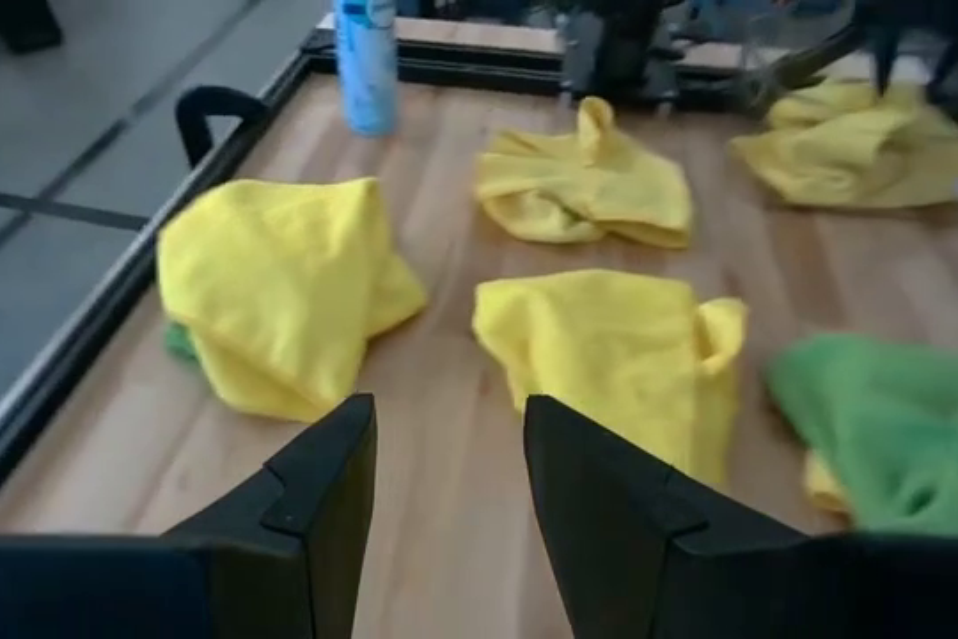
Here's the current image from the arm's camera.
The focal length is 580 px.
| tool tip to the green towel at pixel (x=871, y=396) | 0.345 m. |
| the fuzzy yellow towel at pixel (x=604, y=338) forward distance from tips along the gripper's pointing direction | 0.230 m. |
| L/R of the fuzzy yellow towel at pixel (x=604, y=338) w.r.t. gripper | Right. |
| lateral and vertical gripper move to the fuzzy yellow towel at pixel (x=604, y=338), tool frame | 0.110 m to the right; 0.072 m down. |
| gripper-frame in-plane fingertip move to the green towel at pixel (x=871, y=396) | 0.262 m to the right; 0.097 m down. |
